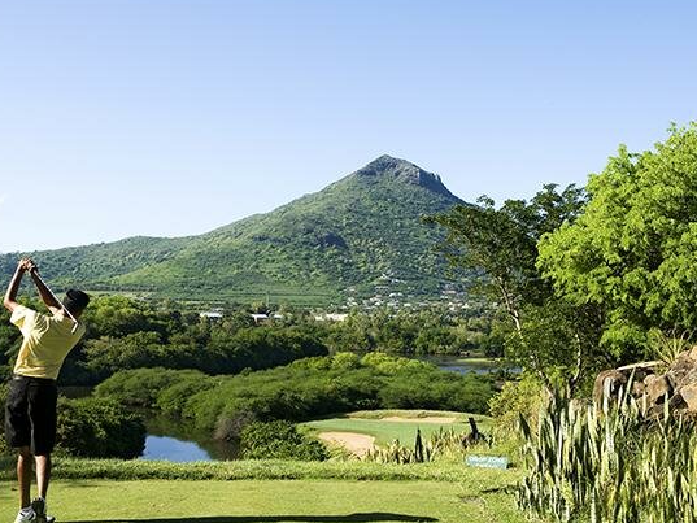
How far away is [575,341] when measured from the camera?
27.6 metres

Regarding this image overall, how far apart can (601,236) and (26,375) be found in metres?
20.4

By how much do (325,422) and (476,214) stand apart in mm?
34031

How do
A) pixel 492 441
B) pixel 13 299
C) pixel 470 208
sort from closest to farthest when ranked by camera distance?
1. pixel 13 299
2. pixel 492 441
3. pixel 470 208

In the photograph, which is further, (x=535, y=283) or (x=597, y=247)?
(x=535, y=283)

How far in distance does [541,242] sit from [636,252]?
5328mm

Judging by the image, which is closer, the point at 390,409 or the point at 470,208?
the point at 470,208

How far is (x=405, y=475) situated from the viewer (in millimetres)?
10901

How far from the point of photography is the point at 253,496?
844 cm

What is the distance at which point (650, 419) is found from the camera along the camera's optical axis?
35.3 feet

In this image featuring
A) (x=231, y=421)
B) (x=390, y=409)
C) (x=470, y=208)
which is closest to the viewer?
(x=470, y=208)

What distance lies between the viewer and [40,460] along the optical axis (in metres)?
6.91

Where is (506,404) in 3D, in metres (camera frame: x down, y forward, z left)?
(5.85, 32.53, -6.50)

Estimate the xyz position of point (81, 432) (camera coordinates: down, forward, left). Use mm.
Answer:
(7419, 34690, 11592)

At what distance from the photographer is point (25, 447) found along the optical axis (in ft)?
22.7

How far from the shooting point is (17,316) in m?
7.13

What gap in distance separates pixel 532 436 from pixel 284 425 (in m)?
43.8

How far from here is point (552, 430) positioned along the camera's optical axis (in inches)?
342

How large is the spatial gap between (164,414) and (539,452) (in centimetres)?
7072

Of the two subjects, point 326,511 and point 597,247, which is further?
point 597,247

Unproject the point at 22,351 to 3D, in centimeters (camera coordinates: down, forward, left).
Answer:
(75, 673, 275)

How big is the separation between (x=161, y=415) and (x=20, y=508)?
7061 cm

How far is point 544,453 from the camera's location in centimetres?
856
